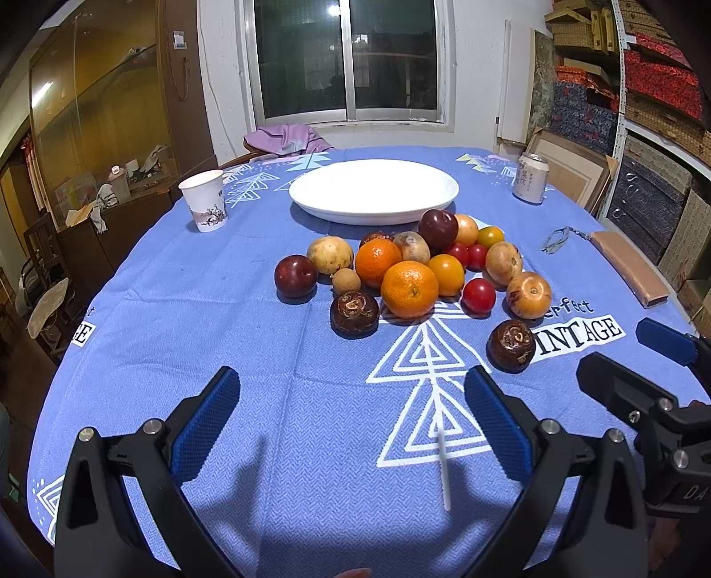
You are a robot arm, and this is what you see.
the blue patterned cloth @ <319, 478> z-depth: 13cm
deeper object, the dark brown round fruit @ <294, 274> vs the paper cup @ <201, 189>: the paper cup
the dark brown round fruit @ <294, 274> grasp width: 4cm
